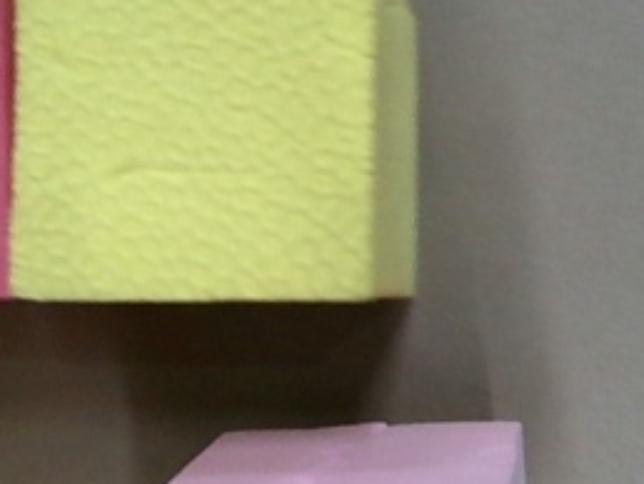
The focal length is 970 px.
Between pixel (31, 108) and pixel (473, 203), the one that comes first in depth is pixel (31, 108).
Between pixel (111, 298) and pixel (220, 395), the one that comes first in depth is pixel (111, 298).
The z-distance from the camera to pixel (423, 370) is 20.6 cm.
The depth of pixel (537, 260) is 20.3 cm.
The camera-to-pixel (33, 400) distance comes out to 22.2 cm.
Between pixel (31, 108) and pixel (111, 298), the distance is 3.4 cm.
